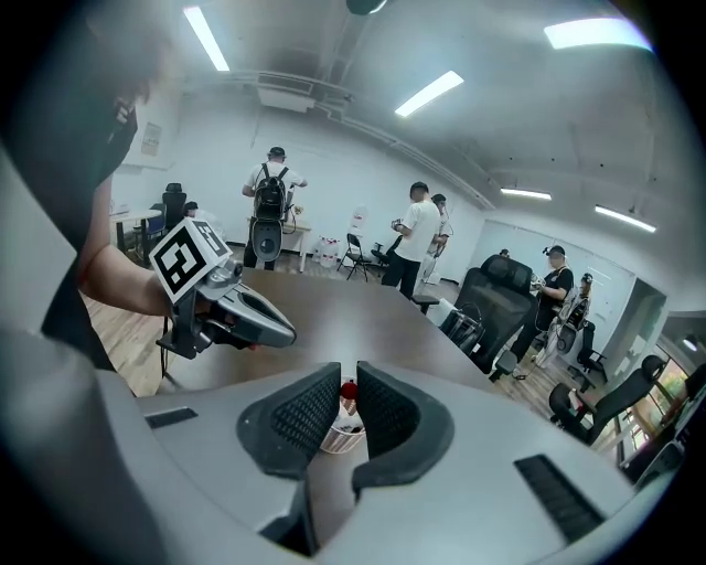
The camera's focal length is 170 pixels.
Question: Please report the distance between the lens and pixel [207, 181].
Answer: roughly 2.40 m

Question: Depth of pixel [488, 248] from the viewer?
Answer: roughly 4.11 m

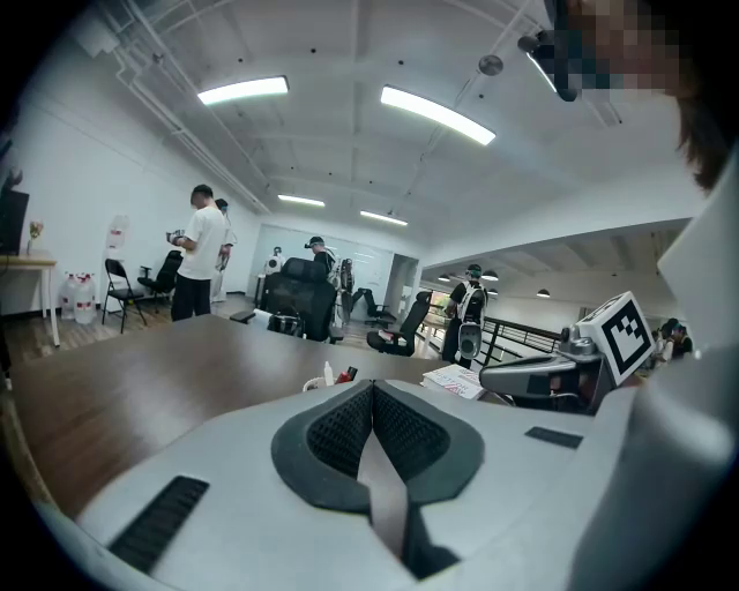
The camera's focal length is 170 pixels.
Question: Please report the distance between the lens and pixel [386, 372].
Answer: roughly 0.58 m

Question: Depth of pixel [367, 136] from the viewer?
Answer: roughly 2.59 m

